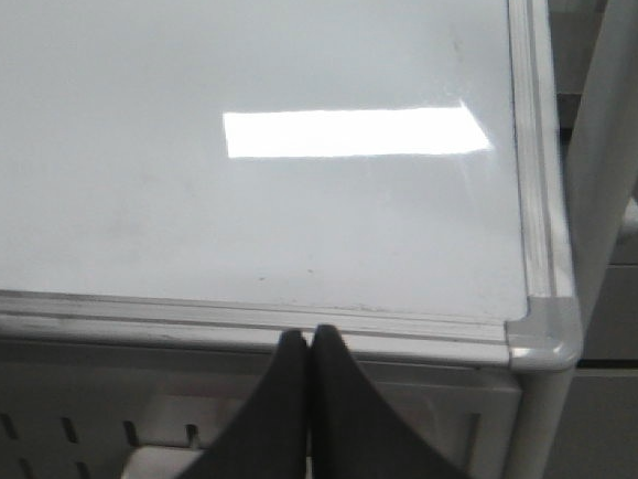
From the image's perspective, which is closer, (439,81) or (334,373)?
(334,373)

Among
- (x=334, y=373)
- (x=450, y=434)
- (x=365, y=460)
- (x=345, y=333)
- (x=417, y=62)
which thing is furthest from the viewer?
(x=450, y=434)

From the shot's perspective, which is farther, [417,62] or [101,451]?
[101,451]

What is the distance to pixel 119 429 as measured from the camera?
344 millimetres

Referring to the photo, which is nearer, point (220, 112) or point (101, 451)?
point (220, 112)

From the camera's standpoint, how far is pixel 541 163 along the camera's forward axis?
25.7 centimetres

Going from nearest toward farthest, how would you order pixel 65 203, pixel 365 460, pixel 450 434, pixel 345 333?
1. pixel 365 460
2. pixel 345 333
3. pixel 65 203
4. pixel 450 434

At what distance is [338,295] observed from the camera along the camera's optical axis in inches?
9.57

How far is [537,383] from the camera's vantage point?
0.934ft

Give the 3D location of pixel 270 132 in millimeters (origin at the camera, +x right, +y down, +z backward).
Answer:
(-24, -53, -268)

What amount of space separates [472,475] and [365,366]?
0.147 meters

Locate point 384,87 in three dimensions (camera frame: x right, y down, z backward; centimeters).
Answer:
(3.3, -7.7, -27.4)

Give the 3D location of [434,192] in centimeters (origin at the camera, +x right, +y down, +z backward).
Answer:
(5.5, -2.2, -25.8)

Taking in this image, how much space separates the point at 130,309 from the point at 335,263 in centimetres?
9.4

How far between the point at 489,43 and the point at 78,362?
0.278 m

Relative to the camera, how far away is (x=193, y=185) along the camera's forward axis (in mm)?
259

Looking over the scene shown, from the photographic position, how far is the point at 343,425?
3.06 inches

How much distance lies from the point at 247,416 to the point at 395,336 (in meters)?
0.161

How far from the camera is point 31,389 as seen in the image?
1.055 feet

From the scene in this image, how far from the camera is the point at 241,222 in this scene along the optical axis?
25.4 cm

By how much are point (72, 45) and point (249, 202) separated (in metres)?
0.127

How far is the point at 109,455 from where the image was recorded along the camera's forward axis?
0.357m
